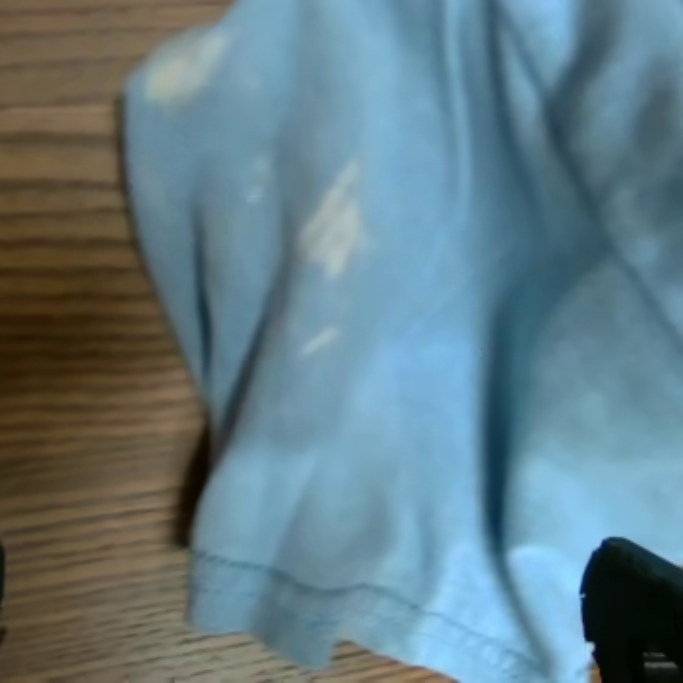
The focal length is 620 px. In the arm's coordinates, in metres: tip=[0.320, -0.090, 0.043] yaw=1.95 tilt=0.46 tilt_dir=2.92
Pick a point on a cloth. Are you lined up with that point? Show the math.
Cloth: at (537, 325)
Spot straight below the gripper: (238, 474)
Gap right in the image ~ 0.064 m
Gap up in the image ~ 0.035 m
Image right, in the arm's axes = (cos(yaw), sin(yaw)) = (cos(1.95), sin(1.95)) = (-0.370, 0.929)
Image up, in the arm's axes = (-sin(yaw), cos(yaw)) = (-0.929, -0.370)
Move = gap right * image right + gap up * image up = 0.064 * (-0.370, 0.929) + 0.035 * (-0.929, -0.370) = (-0.056, 0.047) m
Goal = tip + move = (0.320, -0.090) + (-0.056, 0.047) = (0.264, -0.043) m
Distance to move = sqrt((-0.056)**2 + 0.047**2) = 0.073 m
Lined up (within 0.02 m)? 0.073 >= 0.02, so no
